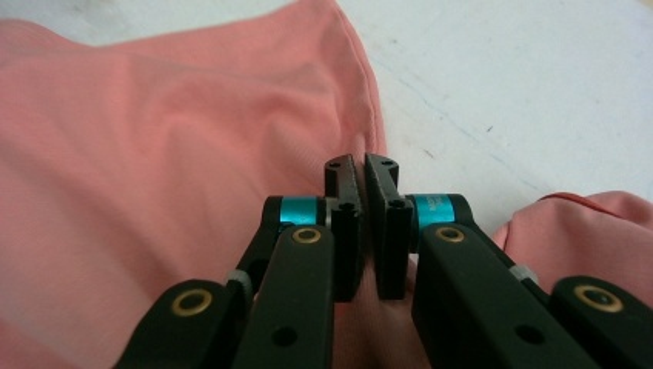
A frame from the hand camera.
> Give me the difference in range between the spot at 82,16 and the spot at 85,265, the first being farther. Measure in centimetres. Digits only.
8.3
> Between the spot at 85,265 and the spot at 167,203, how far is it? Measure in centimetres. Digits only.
3.0
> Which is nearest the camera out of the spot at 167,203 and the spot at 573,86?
spot at 167,203
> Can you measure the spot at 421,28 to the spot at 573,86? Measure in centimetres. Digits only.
9.5
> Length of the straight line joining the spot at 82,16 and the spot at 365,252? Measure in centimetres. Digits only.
20.5
